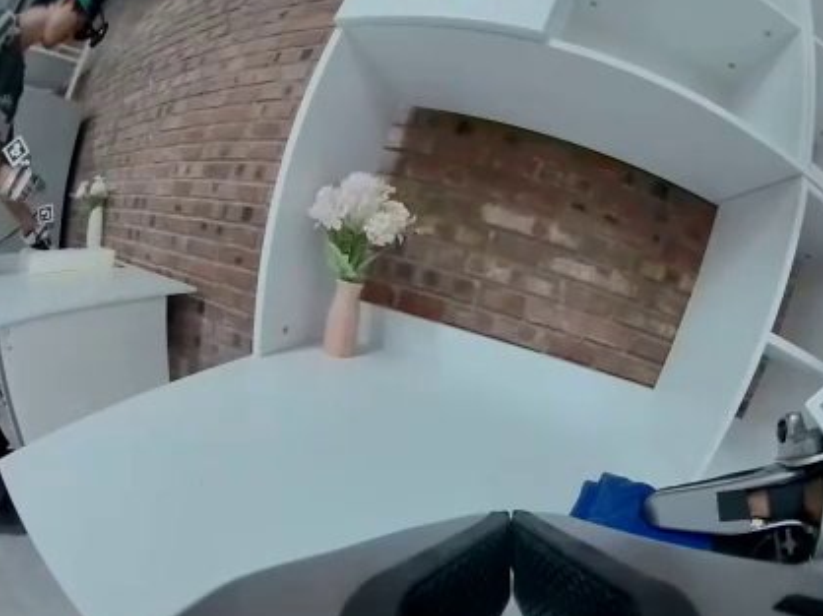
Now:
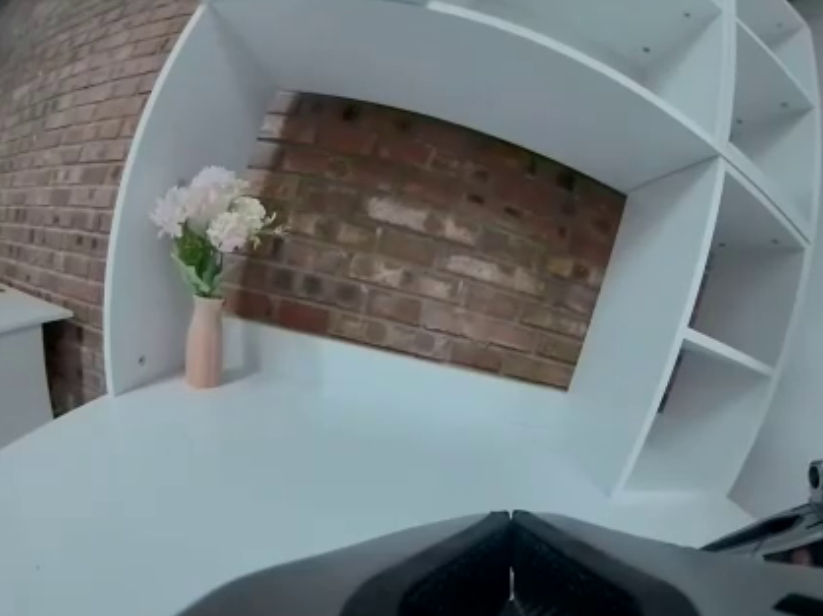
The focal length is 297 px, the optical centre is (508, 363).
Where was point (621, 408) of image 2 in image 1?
[704, 404]
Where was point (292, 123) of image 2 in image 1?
[412, 134]
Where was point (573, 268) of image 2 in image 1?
[666, 273]
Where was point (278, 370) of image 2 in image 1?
[399, 349]
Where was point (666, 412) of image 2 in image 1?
[746, 415]
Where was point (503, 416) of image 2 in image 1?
[592, 405]
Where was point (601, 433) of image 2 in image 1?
[683, 427]
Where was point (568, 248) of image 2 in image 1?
[660, 255]
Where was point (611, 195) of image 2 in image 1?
[702, 205]
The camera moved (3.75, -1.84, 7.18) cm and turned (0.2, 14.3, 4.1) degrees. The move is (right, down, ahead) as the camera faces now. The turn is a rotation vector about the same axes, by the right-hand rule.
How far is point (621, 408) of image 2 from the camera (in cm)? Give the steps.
Same point in image 1: (704, 404)
Lens distortion: too large to triangulate
Depth by eye ≈ 42.8 cm
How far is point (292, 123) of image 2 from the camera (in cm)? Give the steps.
Same point in image 1: (412, 134)
Lens distortion: too large to triangulate
Depth by eye ≈ 40.8 cm
